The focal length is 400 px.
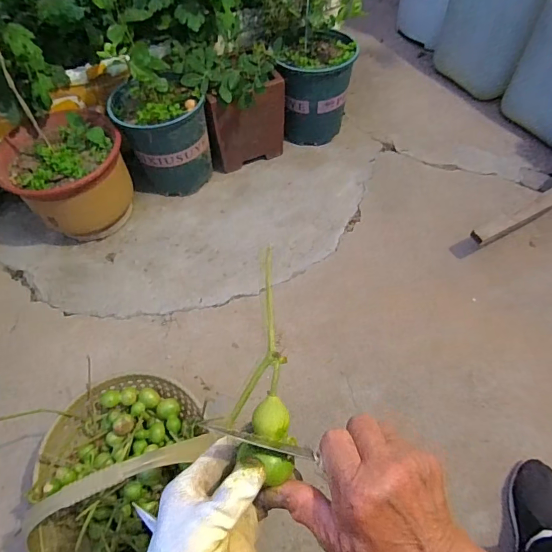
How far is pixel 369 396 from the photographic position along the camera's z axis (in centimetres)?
82.6

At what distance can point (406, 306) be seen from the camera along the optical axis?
93.7 centimetres

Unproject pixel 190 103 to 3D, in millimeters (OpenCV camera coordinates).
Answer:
(-213, -430, 1010)

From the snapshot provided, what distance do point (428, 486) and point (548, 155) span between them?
1214 mm

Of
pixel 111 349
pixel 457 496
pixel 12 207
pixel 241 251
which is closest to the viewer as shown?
pixel 457 496

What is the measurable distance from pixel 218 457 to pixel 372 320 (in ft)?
2.228

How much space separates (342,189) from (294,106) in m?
0.269

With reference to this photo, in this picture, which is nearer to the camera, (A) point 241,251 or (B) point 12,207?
(A) point 241,251

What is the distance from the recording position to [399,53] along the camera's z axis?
150.3 centimetres

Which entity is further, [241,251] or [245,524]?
[241,251]

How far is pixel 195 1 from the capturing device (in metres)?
0.982

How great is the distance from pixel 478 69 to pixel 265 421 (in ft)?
4.572

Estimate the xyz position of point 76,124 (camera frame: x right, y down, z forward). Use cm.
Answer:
(-49.5, -37.3, 100.3)

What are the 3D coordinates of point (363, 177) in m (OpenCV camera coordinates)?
(0.253, -0.283, 1.165)

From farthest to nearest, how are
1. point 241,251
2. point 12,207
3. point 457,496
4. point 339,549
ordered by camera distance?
point 12,207 → point 241,251 → point 457,496 → point 339,549

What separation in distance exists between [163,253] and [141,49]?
18.44 inches

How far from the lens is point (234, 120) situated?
3.493ft

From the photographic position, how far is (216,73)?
3.329 feet

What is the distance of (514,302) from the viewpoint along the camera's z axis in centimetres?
92.1

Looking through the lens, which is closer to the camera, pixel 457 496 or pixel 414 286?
pixel 457 496

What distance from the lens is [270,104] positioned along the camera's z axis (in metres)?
1.098

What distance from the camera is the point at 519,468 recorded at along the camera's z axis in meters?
0.710

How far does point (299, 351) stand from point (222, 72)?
0.721 meters
